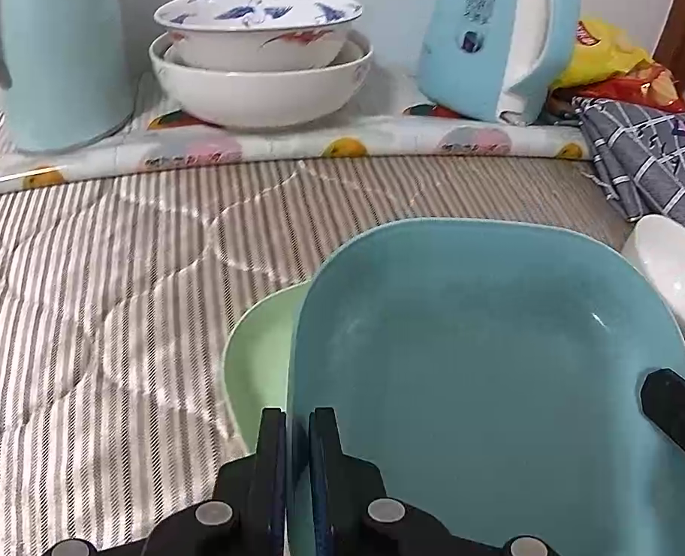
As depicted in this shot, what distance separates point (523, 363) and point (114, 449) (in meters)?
0.198

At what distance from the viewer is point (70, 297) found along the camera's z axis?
0.847 feet

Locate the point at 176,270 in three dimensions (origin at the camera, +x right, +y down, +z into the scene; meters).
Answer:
(-0.107, -0.006, 0.285)

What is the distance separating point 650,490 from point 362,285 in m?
0.129

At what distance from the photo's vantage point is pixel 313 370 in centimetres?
13.1

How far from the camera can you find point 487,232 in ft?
0.522

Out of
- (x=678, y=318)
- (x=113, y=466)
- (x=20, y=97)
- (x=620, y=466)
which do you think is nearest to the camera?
(x=620, y=466)

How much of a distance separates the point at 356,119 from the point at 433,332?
295 millimetres

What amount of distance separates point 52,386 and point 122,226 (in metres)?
0.129

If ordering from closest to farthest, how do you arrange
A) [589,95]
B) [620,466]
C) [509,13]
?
1. [620,466]
2. [509,13]
3. [589,95]

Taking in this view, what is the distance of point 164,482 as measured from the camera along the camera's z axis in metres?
0.201

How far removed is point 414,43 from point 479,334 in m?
0.469

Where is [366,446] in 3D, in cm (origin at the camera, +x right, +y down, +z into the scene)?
(0.8, 5.1, 13.4)

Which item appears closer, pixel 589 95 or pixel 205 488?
pixel 205 488

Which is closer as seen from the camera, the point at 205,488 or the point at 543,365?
the point at 543,365

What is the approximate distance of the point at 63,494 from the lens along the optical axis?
0.602 ft

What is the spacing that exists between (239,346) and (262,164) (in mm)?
192

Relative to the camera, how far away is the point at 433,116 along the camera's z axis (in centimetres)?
45.1

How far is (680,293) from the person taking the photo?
0.310 meters

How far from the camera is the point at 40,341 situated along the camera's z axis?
0.775ft

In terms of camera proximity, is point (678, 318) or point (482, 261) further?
point (678, 318)

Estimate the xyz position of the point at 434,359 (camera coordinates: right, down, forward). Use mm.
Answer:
(32, 27, 154)

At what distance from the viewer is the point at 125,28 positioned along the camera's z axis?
401mm
